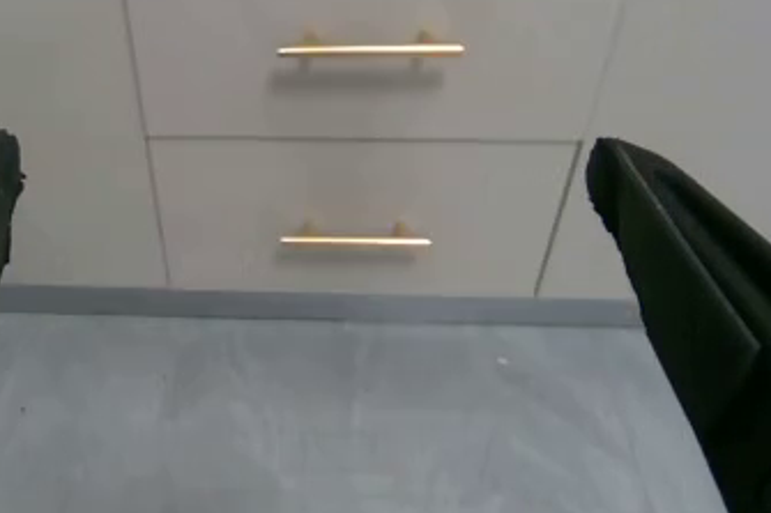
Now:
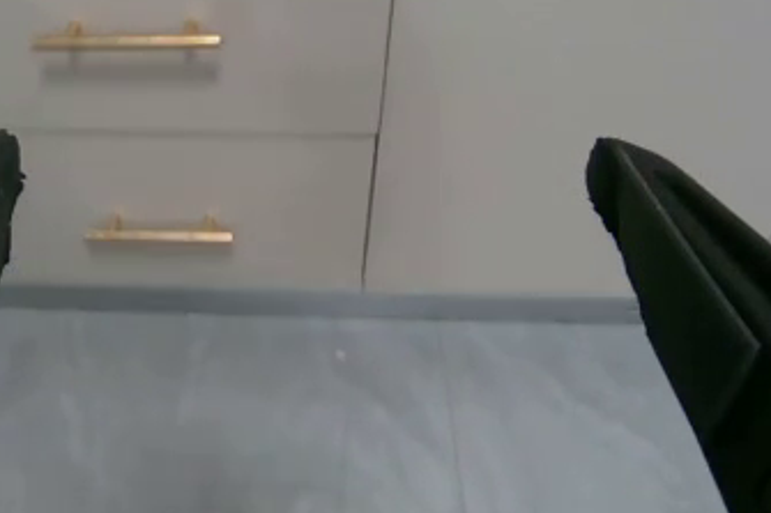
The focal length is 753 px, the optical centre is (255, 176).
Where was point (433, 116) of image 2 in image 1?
[635, 125]
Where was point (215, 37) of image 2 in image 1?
[454, 47]
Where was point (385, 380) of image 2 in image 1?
[555, 387]
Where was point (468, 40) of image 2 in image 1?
[684, 51]
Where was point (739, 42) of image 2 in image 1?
out of view
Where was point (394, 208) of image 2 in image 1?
[579, 216]
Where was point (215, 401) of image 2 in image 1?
[392, 406]
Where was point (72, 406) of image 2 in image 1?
[252, 410]
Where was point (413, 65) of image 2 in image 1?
[626, 75]
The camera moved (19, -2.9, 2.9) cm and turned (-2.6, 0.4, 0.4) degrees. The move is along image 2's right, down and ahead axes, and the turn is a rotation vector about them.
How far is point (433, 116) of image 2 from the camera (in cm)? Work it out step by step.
In image 1: (635, 125)
Lens distortion: small
With the camera's turn undone = (635, 125) rotated by (2.6, -0.4, -0.4) degrees = (630, 88)
Shift in x = 630 - 433 = 197 px
Pixels from centre = 630 - 255 = 375 px
Depth = (focal length * move right - pixels from centre * move ahead) / shift = (753 * 19 - 375 * 2.9) / 197 = (14307 - 1087.5) / 197 = 13219.5 / 197 = 67.1 cm
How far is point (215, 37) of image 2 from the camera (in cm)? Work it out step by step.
In image 1: (454, 47)
Lens distortion: small
With the camera's turn undone = (454, 47) rotated by (2.6, -0.4, -0.4) degrees = (449, 10)
Shift in x = 449 - 215 = 234 px
Pixels from centre = 449 - 255 = 194 px
Depth = (focal length * move right - pixels from centre * move ahead) / shift = (753 * 19 - 194 * 2.9) / 234 = (14307 - 562.6) / 234 = 13744.4 / 234 = 58.7 cm
